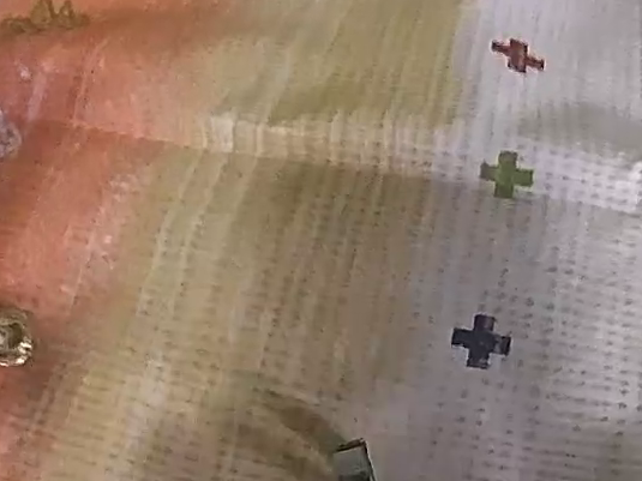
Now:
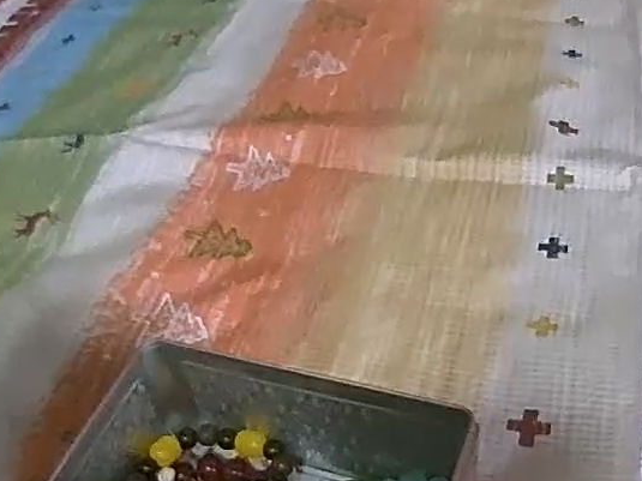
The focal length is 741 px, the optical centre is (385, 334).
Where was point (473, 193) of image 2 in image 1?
[335, 199]
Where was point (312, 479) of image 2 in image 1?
out of view
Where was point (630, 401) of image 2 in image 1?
out of view
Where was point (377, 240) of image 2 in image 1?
[145, 305]
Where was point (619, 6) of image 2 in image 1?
out of view
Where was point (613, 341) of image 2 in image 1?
out of view
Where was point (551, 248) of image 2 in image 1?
[476, 344]
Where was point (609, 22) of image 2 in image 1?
out of view
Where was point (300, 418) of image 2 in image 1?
out of view
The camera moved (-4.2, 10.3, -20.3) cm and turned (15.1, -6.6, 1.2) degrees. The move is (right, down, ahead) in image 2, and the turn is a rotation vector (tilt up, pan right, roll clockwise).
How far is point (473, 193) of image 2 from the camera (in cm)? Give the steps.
Same point in image 1: (335, 199)
Lens distortion: small
Corrected for the turn = (335, 199) rotated by (-15.1, 6.6, -1.2) degrees = (420, 396)
Shift in y = 396 - 193 = 203 px
Pixels from centre = 396 - 334 = 62 px
Depth = (focal length * move down - pixels from centre * move ahead) / shift = (741 * 10.3 - 62 * (-20.3)) / 203 = (7632.3 - (-1258.6)) / 203 = 8890.9 / 203 = 43.8 cm
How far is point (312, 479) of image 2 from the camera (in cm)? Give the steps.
Same point in image 1: out of view, so can't triangulate
Depth ~ 31.4 cm
